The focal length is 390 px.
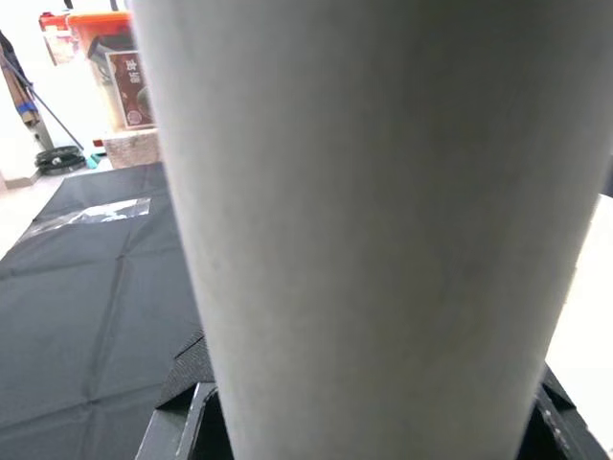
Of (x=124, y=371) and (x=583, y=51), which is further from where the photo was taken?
(x=124, y=371)

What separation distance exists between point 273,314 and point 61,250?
49.9 cm

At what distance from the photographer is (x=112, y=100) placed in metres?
1.02

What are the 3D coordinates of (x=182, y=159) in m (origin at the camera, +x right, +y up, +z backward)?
(-0.015, 0.008, -0.047)

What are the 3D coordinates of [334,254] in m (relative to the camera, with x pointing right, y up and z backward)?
(0.003, -0.003, -0.044)

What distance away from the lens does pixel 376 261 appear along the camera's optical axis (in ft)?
0.14

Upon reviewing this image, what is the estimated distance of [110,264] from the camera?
1.377ft

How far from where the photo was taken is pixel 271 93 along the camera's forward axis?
40mm

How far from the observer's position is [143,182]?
635 mm

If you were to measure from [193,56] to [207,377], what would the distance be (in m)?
0.05

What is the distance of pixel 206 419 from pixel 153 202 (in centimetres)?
53.9

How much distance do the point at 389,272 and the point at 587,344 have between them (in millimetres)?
278

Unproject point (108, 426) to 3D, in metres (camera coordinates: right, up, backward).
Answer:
(-0.127, -0.129, -0.246)

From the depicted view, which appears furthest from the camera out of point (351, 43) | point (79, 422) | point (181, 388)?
point (79, 422)

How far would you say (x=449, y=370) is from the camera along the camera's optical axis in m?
0.05

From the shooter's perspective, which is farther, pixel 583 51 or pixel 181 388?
pixel 181 388

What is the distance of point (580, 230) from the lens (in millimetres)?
47

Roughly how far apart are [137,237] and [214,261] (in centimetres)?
46.1

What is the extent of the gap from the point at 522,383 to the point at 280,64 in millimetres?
55

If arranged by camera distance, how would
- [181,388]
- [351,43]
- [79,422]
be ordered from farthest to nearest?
[79,422] → [181,388] → [351,43]

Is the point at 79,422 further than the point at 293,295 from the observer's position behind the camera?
Yes

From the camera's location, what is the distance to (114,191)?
2.011 feet

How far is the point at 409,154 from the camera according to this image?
0.131 feet
